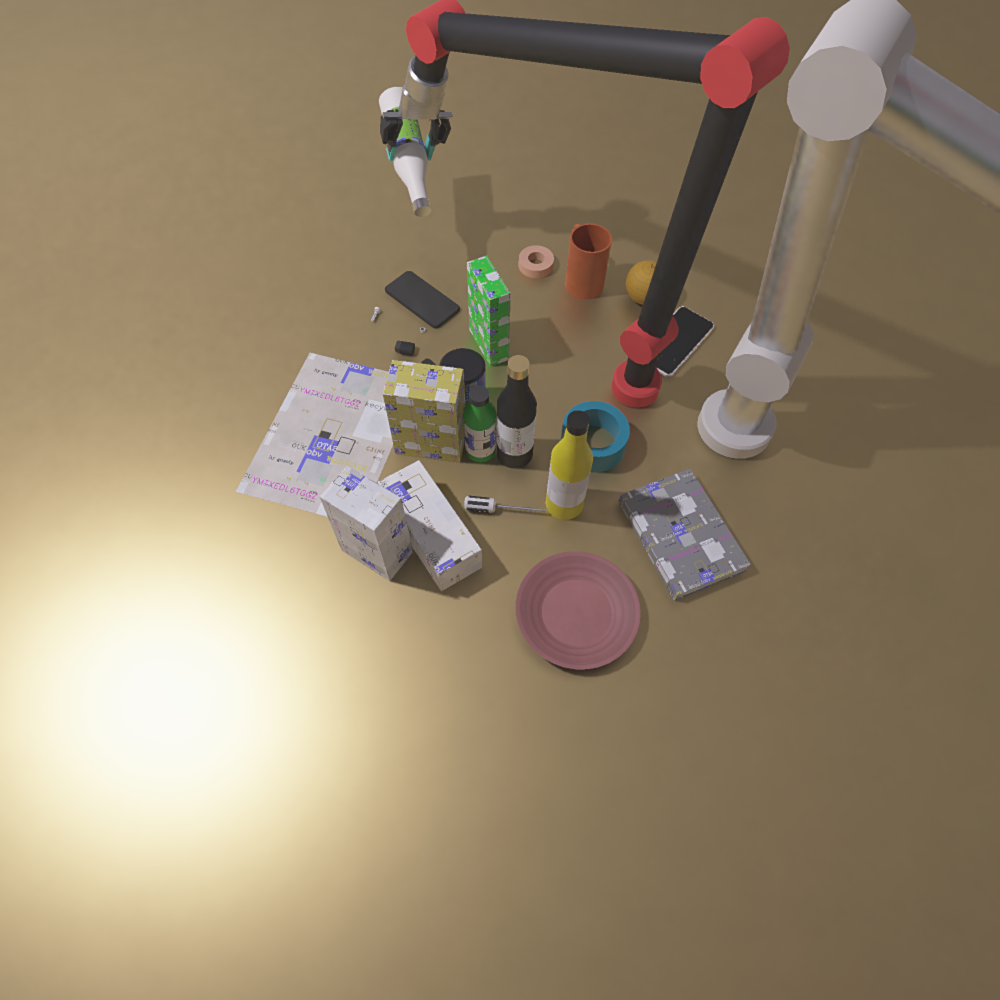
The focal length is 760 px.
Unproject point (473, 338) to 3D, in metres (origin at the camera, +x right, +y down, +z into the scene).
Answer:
(-0.048, -0.292, 1.379)

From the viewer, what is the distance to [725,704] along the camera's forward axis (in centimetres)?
106.3

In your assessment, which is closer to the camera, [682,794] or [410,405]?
[682,794]

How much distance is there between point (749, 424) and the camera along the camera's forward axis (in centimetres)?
121.3

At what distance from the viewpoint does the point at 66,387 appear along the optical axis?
132.0cm

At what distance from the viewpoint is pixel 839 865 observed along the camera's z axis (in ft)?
3.17

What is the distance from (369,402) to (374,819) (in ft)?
2.18

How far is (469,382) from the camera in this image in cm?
119.7

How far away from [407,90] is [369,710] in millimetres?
941

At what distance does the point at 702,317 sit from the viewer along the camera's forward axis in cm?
139.6

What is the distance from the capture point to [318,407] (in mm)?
1303

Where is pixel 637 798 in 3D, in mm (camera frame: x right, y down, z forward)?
(181, 392, 1003)

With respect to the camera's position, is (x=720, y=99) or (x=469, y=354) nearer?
(x=720, y=99)

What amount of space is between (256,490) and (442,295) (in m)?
0.50

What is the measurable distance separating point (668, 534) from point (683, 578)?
7.4 cm

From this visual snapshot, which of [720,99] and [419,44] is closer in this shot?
[720,99]

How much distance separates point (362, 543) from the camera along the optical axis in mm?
1077

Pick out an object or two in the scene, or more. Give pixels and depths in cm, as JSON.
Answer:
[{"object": "book", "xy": [683, 534], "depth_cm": 116.4}, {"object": "phone", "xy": [422, 299], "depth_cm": 141.3}]
